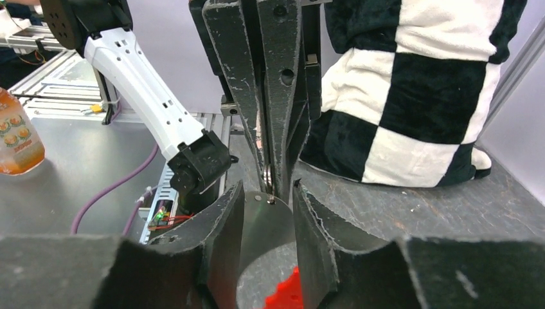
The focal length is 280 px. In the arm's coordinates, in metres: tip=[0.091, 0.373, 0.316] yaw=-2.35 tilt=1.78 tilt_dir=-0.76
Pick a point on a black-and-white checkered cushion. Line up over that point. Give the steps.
Black-and-white checkered cushion: pixel (409, 83)
Where the gripper would land: (264, 208)
Error right in the image ≈ 0.254 m
Error up in the image ≈ 0.349 m
Image right, in the arm's axes = (cos(yaw), sin(yaw)) = (cos(-2.35), sin(-2.35)) = (-0.703, -0.711)
Image up, in the arm's axes = (-sin(yaw), cos(yaw)) = (0.711, -0.703)
Move = error right × image right + error up × image up = 0.254 × (-0.703, -0.711) + 0.349 × (0.711, -0.703) = (0.070, -0.426) m
Goal = tip + move = (0.091, 0.373) + (0.070, -0.426) = (0.161, -0.053) m
Distance to move = √(0.070² + (-0.426)²) = 0.432 m
Already lined up (within 0.02 m)? 0.432 ≥ 0.02, so no
